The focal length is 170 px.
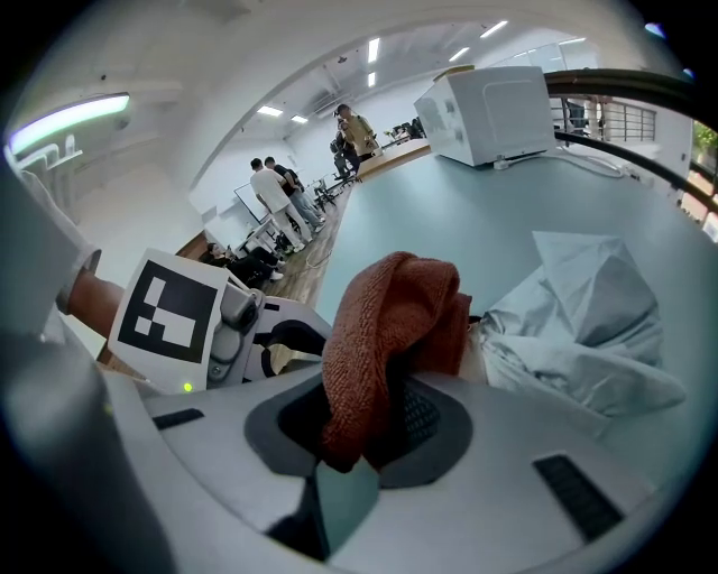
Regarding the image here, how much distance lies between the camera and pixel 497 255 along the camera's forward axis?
18.2 centimetres

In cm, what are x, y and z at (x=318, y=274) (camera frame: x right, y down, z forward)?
(-53.7, -6.9, 204.1)

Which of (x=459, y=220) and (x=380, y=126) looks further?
(x=380, y=126)

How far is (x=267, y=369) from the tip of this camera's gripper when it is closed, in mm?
76

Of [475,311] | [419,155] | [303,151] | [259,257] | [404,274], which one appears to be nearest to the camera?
[404,274]

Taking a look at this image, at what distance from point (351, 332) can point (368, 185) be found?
2.615 feet

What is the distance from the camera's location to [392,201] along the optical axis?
45.8 cm

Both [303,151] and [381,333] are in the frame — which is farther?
[303,151]

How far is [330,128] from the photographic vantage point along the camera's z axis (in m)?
4.30

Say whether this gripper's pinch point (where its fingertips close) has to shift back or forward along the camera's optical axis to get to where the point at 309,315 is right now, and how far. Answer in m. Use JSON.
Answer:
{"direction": "forward", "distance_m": 0.060}

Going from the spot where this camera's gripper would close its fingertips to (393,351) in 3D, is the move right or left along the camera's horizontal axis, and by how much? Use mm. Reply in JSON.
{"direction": "right", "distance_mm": 22}

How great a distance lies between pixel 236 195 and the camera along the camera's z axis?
3.00 meters

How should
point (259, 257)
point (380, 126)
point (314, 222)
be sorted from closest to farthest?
point (259, 257) < point (314, 222) < point (380, 126)

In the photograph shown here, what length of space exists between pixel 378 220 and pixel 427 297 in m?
0.35

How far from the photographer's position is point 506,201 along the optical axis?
0.24 metres

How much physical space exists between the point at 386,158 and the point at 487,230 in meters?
1.40

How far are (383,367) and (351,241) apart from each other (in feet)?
1.15

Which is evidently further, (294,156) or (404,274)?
(294,156)

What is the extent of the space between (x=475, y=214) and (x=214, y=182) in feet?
14.73

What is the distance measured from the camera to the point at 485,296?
0.518 ft

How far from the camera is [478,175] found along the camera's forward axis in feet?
1.12

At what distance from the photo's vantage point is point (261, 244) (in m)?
2.97

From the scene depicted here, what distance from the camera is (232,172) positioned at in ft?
9.87

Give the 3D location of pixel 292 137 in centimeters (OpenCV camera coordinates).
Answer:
(-240.6, -493.1, 460.0)

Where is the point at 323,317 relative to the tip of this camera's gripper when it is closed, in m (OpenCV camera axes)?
(-0.053, 0.007, 0.151)

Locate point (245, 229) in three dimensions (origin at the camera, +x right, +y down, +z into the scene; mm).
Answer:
(-2416, -1045, 3036)
